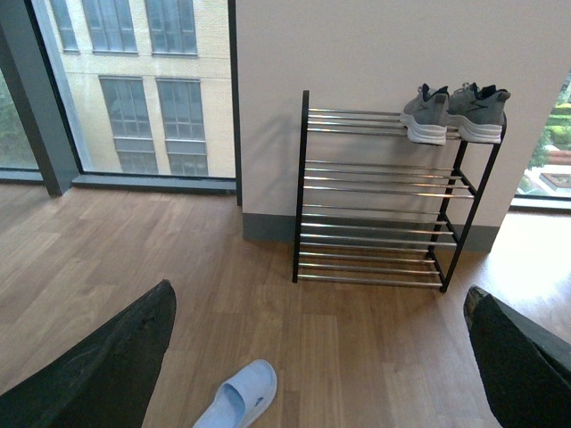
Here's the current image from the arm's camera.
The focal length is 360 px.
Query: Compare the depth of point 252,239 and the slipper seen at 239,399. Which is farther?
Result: Point 252,239.
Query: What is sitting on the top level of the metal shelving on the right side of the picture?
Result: A pair of grey sneakers
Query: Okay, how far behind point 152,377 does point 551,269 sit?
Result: About 1.080 metres.
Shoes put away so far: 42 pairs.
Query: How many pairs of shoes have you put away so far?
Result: 42 pairs
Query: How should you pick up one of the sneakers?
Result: Grip it gently by the heel or sides and lift it straight up so it doesn't knock the other shoe off.
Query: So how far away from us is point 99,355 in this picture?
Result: About 0.070 metres.
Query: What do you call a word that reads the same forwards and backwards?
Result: A word that reads the same in both directions is called a palindrome.
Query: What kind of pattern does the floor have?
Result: The floor has a brown wood-grain pattern laid out in planks.
